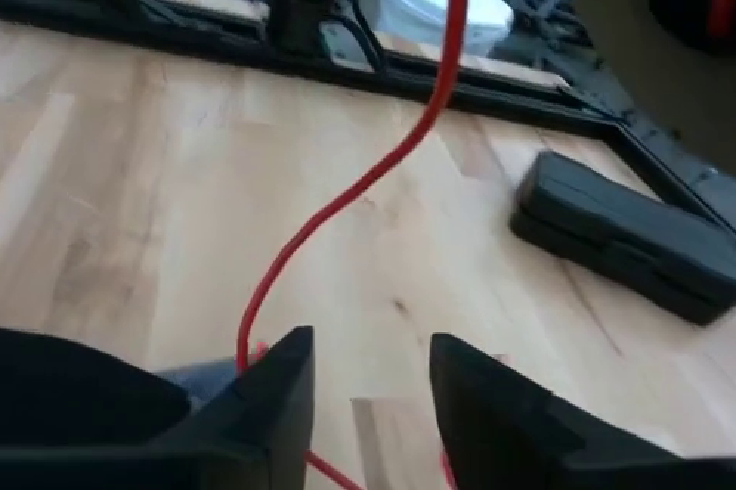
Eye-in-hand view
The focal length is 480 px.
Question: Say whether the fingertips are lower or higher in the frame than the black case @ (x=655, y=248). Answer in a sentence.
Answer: The fingertips are lower in the frame.

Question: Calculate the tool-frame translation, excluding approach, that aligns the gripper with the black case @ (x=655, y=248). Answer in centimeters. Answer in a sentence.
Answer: The alignment correction needed for the black case @ (x=655, y=248) in the gripper's own frame is 20.5 cm right and 4.3 cm down.

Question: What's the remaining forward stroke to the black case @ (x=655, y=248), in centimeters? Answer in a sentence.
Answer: The axial distance from the jaws to the black case @ (x=655, y=248) is 20.5 cm.

